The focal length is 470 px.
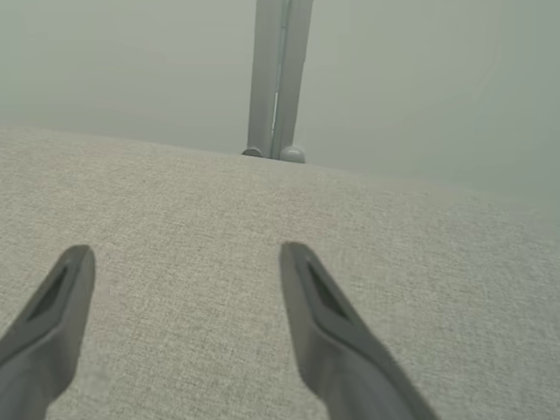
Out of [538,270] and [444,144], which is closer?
[538,270]

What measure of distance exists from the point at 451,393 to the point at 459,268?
0.100 meters

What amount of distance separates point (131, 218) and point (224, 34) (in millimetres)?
438

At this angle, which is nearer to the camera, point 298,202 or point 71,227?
point 71,227

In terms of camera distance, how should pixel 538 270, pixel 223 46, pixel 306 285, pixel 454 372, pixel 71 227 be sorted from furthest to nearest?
pixel 223 46 → pixel 538 270 → pixel 71 227 → pixel 454 372 → pixel 306 285

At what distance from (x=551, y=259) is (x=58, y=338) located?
33.4 centimetres

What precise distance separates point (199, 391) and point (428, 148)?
0.594m

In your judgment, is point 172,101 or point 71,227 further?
point 172,101

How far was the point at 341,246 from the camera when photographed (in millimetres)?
315

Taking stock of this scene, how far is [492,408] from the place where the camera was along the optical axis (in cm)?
22.8

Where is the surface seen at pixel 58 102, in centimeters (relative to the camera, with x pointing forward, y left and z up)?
(75.5, 38.0, 18.9)

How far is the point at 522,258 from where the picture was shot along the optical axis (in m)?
0.336

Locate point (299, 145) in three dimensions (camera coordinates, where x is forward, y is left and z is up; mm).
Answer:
(752, -27, 100)

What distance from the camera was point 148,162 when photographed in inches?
15.92

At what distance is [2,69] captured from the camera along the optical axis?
739 mm

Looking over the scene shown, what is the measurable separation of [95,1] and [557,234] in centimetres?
63.9

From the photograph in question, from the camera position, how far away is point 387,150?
28.92 inches

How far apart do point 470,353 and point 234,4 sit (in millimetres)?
549

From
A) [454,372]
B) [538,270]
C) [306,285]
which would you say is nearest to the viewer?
[306,285]

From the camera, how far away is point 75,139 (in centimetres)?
44.4

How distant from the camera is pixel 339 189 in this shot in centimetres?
39.5

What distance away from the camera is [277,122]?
733 millimetres

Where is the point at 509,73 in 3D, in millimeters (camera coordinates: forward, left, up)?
(659, -278, 170)
